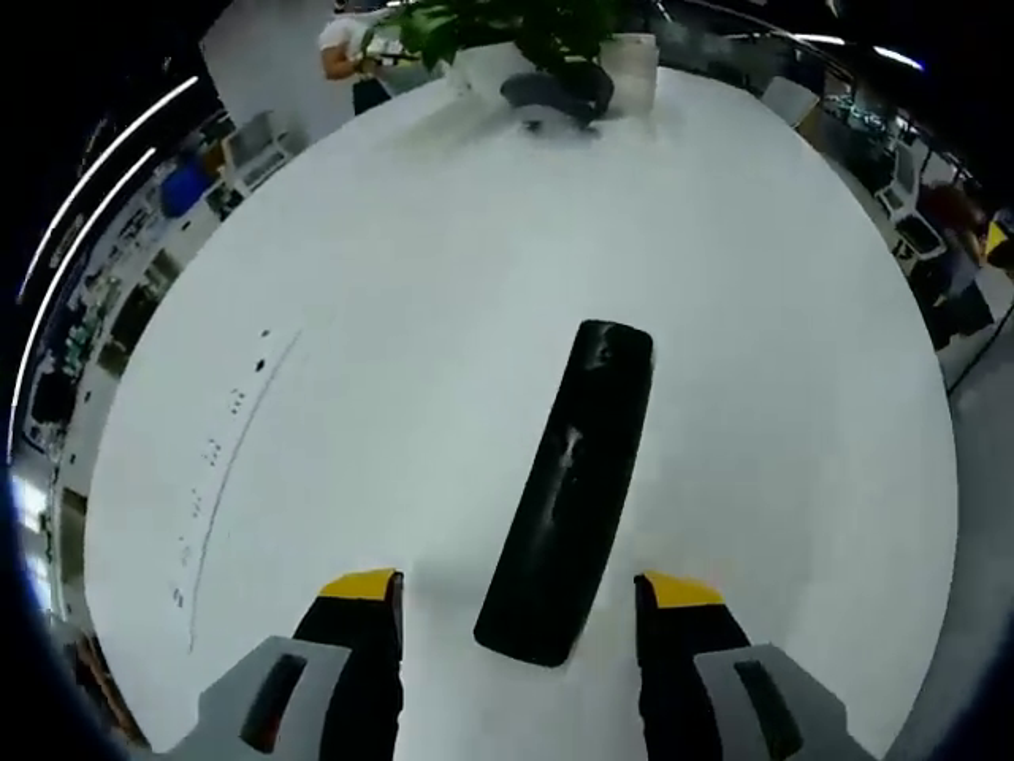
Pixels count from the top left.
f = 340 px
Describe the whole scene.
A gripper with two yellow-tipped fingers reaches over a white table, where a long, glossy black object with rounded corners lies between and ahead of the fingers. A leafy green plant stands at the far end of the table, and there are dark marks and a thin line on the left of its surface. Behind it is a cluttered indoor room with chairs, strip lights and a person in a white top.
Planning a pinch grasp on the object at <572, 484>: how wide is it in m?
0.042
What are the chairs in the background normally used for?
Sitting on
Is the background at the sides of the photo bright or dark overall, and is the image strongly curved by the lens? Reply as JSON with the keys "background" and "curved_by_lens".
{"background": "dark", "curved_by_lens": true}
Tell which is farther away: the white table at <396, 317> or the object at <572, 484>.
white table
